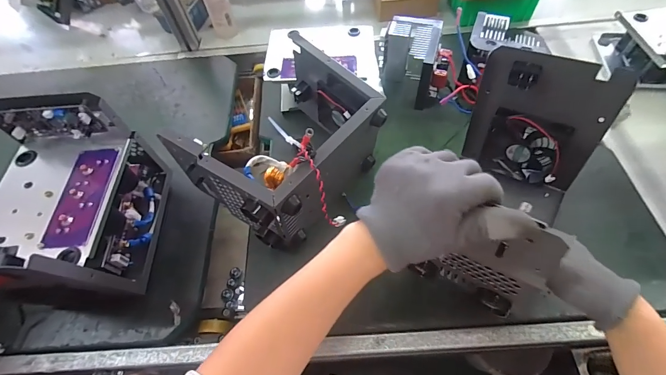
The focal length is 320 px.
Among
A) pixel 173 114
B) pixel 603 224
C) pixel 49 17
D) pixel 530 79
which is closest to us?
pixel 530 79

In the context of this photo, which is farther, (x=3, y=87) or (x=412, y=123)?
(x=3, y=87)

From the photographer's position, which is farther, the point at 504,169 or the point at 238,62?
the point at 238,62

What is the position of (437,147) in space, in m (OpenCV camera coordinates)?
(0.181, -0.070, 0.563)

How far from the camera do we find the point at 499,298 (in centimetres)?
35.5

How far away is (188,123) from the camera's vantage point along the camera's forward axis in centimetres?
62.7

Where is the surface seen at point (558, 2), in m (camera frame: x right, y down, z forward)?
(0.703, -0.576, 1.012)

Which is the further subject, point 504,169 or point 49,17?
point 49,17

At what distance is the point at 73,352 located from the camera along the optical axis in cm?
43.6

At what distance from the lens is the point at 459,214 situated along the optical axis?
25.3 cm

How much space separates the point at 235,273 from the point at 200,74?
1.495ft

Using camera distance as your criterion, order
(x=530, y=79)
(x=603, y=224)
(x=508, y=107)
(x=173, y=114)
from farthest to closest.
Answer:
(x=173, y=114), (x=603, y=224), (x=508, y=107), (x=530, y=79)

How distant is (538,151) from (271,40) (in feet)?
1.593

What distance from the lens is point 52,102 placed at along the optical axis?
40.1 cm

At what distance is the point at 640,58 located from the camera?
60.9 centimetres

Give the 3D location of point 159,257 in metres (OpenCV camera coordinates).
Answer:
(-0.258, 0.104, 0.484)

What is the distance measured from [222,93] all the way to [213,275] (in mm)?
375

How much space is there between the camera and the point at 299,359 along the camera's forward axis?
0.989 ft

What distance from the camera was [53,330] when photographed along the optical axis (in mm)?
447

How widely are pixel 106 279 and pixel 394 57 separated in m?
0.563

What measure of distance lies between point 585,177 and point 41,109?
2.528 ft

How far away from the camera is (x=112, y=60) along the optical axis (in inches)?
30.60

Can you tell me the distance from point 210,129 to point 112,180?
0.240 meters
